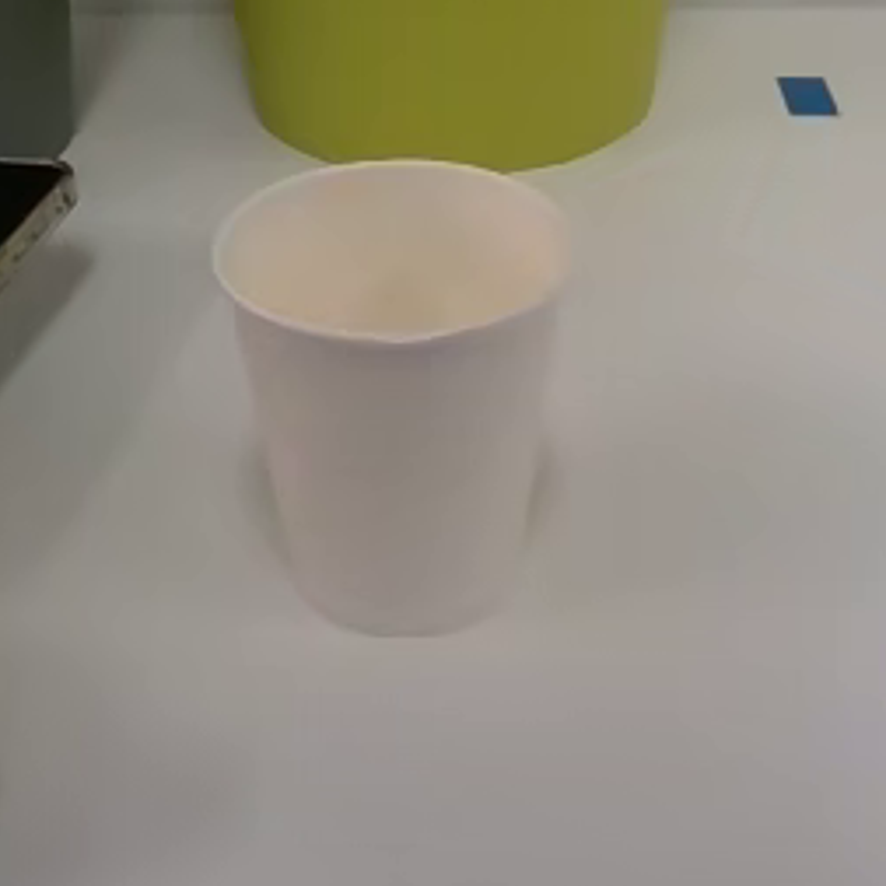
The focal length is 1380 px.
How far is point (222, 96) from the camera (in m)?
0.551
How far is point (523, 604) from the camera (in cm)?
30.0
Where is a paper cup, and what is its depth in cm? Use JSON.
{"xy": [393, 358], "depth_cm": 24.5}
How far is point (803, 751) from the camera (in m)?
0.263
